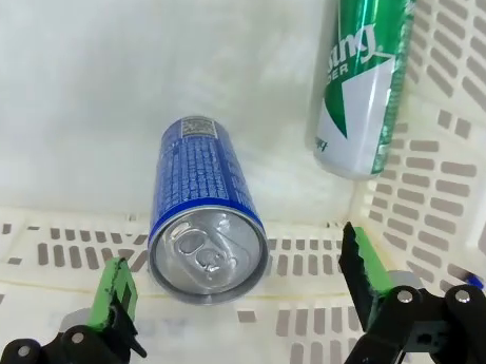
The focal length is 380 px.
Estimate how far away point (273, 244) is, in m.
0.274
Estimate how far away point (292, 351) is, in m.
0.181
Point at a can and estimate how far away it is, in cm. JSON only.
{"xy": [208, 246], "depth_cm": 15.7}
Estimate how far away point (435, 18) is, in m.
0.200
